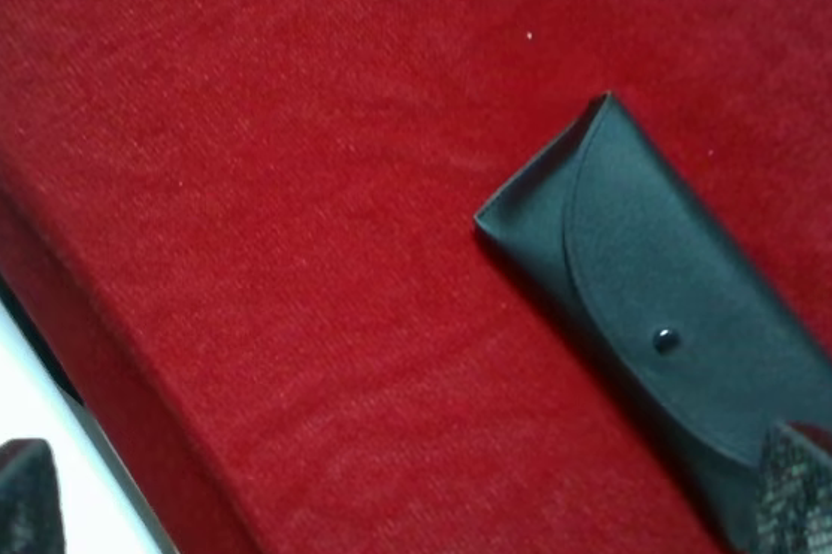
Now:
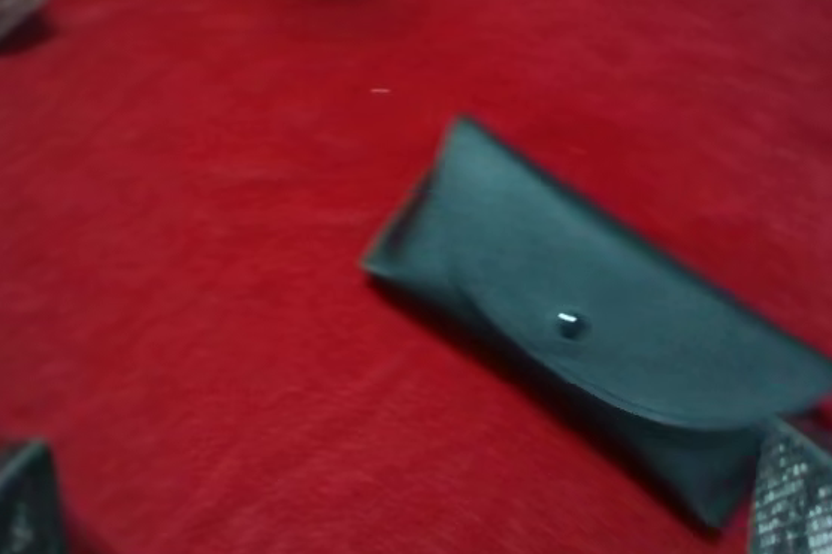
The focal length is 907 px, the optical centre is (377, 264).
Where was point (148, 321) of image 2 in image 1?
[259, 218]
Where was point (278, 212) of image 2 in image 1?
[405, 140]
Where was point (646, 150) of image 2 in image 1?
[778, 168]
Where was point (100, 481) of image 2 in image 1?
[188, 360]
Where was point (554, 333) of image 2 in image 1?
[649, 344]
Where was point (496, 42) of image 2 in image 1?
[664, 14]
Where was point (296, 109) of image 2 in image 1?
[446, 35]
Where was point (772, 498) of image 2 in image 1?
on the gripper
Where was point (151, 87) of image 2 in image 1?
out of view
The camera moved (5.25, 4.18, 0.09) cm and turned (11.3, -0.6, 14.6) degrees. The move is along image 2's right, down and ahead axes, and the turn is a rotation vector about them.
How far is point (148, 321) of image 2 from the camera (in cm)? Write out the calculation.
Match in image 1: (259, 218)
Lens distortion: small
Without the rotation = (259, 218) rotated by (-11.3, 0.6, -14.6) degrees = (282, 426)
Shift in x = 282 - 148 = 134 px
Pixels from centre = 282 - 377 = -95 px
Depth = (focal length × move right - pixels from centre × move ahead) / shift = (907 × 5.25 - (-95) × 0.09) / 134 = (4761.75 - (-8.55)) / 134 = 4770.3 / 134 = 35.6 cm
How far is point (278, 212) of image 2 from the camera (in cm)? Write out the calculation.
Match in image 1: (405, 140)
Lens distortion: small
Without the rotation = (405, 140) rotated by (-11.3, 0.6, -14.6) degrees = (405, 314)
Shift in x = 405 - 278 = 127 px
Pixels from centre = 405 - 377 = 28 px
Depth = (focal length × move right - pixels from centre × move ahead) / shift = (907 × 5.25 - 28 × 0.09) / 127 = (4761.75 - 2.52) / 127 = 4759.23 / 127 = 37.5 cm
